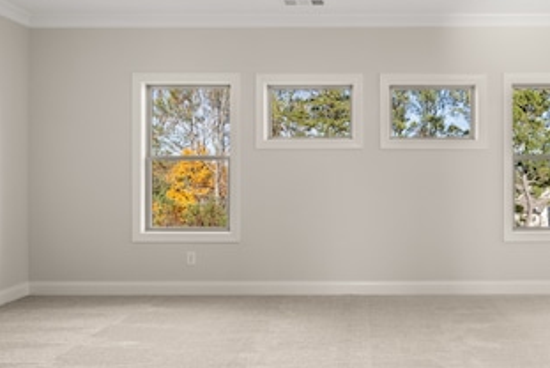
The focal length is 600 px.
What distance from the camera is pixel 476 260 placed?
17.5 feet

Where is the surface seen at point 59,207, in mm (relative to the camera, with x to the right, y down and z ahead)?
(-1938, 206, 5886)

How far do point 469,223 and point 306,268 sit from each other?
1549mm

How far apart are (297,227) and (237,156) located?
2.80ft

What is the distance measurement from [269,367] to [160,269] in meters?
2.46

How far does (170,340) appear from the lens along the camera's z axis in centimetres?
423

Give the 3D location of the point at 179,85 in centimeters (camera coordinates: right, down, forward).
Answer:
(-87, -92, 576)

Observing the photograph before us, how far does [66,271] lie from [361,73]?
326cm

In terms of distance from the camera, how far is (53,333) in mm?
4526

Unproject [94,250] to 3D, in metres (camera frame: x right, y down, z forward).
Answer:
(-1.61, 0.60, 5.85)

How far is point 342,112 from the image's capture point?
18.4 ft

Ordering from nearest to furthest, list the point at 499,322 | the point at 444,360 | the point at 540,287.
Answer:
the point at 444,360 → the point at 499,322 → the point at 540,287

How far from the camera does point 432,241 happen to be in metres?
5.39

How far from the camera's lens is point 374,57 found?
213 inches

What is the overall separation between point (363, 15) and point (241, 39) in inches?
45.2

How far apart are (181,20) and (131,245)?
2.11 m

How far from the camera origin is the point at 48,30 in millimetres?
5837

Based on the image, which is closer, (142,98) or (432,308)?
(432,308)

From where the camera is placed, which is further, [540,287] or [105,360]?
[540,287]

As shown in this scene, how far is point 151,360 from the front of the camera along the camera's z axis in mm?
3813

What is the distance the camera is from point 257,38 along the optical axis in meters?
5.56

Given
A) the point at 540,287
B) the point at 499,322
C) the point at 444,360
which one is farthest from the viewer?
the point at 540,287

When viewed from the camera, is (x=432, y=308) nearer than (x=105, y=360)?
No
